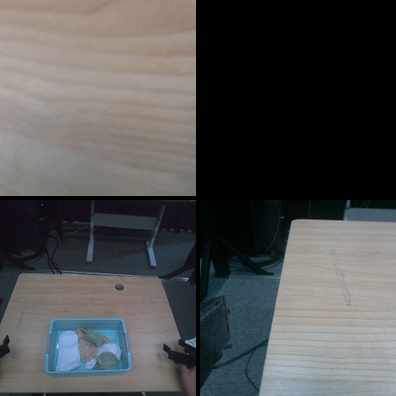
For this image, determine the depth of the surface at (193, 105). Measure in inches. No need to be exact. Don't use digits.
Answer:
five inches
At what distance from the camera does the surface at (48, 27) appear? Measure in inches. No need to be exact. Don't use digits.
Answer:
seven inches
How far is the surface at (18, 112) from me, looking through this camera? Measure in inches. No need to be exact. Don't use digits.
Answer:
five inches
How far does the surface at (29, 131) lie from the point of view of this shot? Measure in inches. No need to be exact. Don't use digits.
Answer:
five inches
Of the surface at (100, 21) and the surface at (26, 95), which lies nearer to the camera?
Answer:
the surface at (26, 95)
Kindly provide the distance between the surface at (18, 112) and the surface at (174, 21). Measure in inches. No need to be exact. Don't use digits.
Answer:
three inches
